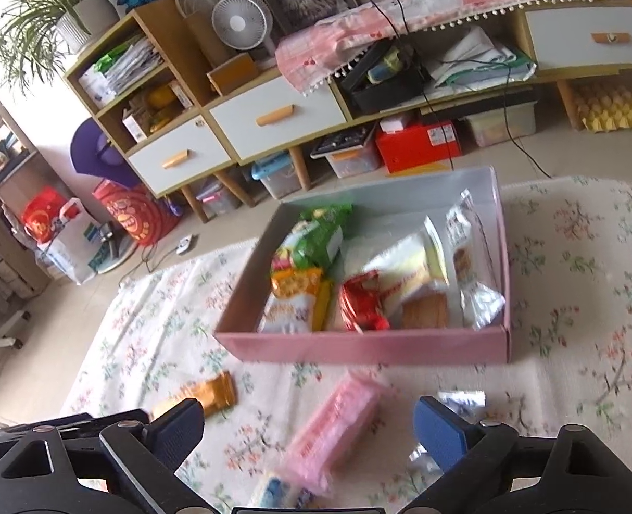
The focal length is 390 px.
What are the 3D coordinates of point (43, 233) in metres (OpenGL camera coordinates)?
(-1.281, 0.158, -1.512)

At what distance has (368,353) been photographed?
0.286 m

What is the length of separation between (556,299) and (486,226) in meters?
0.110

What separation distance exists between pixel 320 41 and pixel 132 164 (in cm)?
77.4

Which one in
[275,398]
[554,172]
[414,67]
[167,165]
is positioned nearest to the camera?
[275,398]

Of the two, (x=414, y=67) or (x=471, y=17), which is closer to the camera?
(x=471, y=17)

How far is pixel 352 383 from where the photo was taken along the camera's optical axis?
0.264 meters

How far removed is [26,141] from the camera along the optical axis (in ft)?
5.115

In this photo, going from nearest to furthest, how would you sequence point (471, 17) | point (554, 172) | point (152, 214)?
1. point (471, 17)
2. point (554, 172)
3. point (152, 214)

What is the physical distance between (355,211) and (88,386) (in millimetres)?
427

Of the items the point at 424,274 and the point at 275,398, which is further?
the point at 275,398

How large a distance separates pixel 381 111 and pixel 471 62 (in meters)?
0.284

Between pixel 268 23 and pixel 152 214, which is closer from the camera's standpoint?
pixel 268 23

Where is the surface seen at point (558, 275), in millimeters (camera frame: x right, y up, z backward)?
(204, -9, -281)

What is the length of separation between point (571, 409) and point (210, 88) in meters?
1.210

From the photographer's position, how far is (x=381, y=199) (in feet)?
1.372

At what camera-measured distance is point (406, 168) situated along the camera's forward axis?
1095mm

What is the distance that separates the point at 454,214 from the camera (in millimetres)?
336

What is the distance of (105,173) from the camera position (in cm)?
131.4

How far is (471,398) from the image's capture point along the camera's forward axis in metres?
0.234

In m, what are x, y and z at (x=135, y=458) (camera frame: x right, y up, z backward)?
(-0.038, -0.041, -0.067)

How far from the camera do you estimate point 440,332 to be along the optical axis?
0.799 ft

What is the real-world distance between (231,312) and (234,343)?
0.037 m
